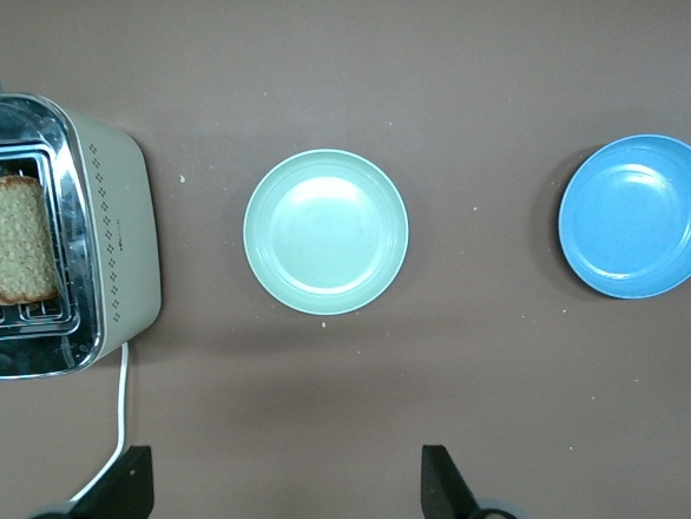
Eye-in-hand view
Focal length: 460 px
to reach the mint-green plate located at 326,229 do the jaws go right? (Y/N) Y
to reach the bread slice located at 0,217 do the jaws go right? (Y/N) N
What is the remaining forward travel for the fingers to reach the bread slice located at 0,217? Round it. about 21 centimeters
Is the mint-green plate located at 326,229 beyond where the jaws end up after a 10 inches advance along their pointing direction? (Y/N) Y
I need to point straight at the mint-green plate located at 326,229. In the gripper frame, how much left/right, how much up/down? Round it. right: 2 centimeters; up: 9 centimeters
